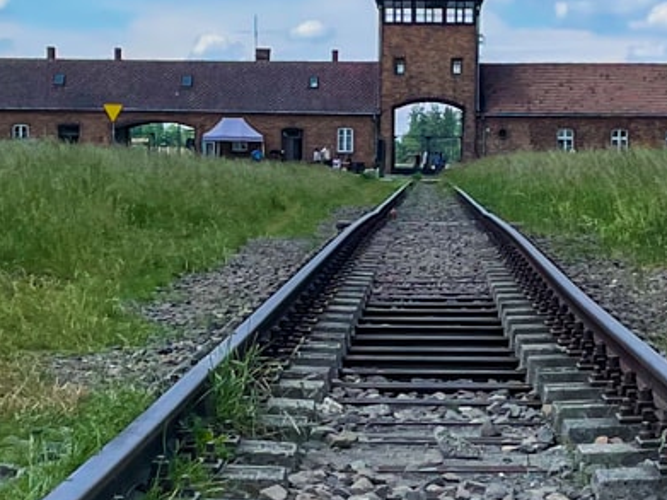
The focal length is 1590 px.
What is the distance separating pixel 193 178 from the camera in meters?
24.5

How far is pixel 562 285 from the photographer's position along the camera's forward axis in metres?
10.4

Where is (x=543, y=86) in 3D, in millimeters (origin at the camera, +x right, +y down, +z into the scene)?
(10465, -8158, 78998)

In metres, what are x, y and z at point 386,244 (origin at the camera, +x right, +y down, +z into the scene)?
(0.63, -0.06, 18.85)

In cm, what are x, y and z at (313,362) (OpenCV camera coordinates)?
(-11, 60, 839)

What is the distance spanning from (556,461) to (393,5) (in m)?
73.0

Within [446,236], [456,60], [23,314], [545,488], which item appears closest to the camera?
[545,488]

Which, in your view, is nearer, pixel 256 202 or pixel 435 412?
pixel 435 412

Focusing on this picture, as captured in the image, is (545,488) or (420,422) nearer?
(545,488)

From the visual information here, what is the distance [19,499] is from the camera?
194 inches

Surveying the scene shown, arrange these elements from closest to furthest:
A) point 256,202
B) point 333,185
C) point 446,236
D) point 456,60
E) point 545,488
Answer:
point 545,488
point 446,236
point 256,202
point 333,185
point 456,60

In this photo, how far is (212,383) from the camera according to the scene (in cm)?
683

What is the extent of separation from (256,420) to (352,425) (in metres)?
0.51

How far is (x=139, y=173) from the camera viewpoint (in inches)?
848

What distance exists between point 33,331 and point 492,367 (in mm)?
2685

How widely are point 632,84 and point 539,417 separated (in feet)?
244

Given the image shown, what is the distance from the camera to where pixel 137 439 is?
17.7 feet

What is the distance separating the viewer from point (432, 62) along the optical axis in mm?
77829

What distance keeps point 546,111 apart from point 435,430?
71627 mm

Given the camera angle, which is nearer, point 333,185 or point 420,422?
point 420,422

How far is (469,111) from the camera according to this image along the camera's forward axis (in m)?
77.2

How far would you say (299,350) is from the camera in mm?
8790

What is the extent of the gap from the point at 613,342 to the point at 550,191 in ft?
59.8
